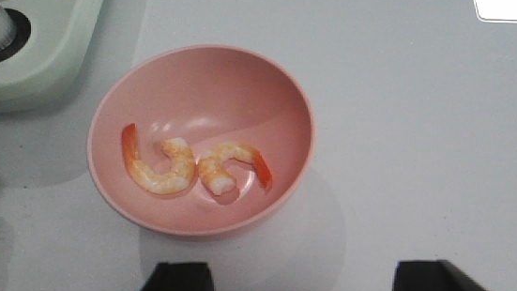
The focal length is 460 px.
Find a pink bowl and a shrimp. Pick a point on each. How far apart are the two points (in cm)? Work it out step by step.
Pink bowl: pixel (206, 95), depth ≈ 32.8 cm
Shrimp: pixel (169, 182), depth ≈ 30.9 cm
Offset in the image plane ≈ 6.5 cm
Depth offset = 32.8 - 30.9 = 1.9 cm
Distance = √(offset in the image plane² + depth offset²) = √(6.5² + 1.9²) = 6.8 cm
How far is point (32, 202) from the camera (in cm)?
32.0
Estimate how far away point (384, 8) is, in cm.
41.3
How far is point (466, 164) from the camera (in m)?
0.34
